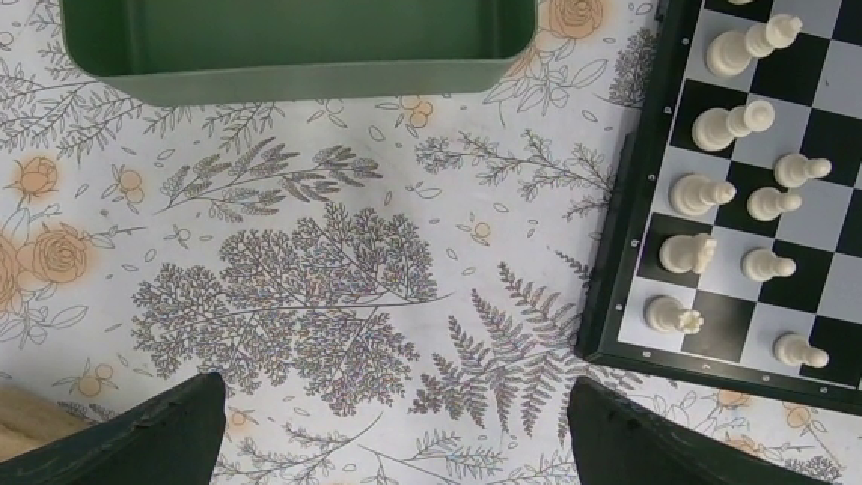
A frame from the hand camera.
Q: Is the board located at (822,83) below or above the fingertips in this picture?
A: Above.
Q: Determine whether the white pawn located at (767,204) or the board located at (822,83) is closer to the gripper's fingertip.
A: The white pawn.
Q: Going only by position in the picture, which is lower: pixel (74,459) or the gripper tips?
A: Pixel (74,459).
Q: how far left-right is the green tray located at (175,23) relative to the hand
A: 10.6 cm to the left.
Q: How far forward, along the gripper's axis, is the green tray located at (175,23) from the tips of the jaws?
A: Approx. 20.1 cm.
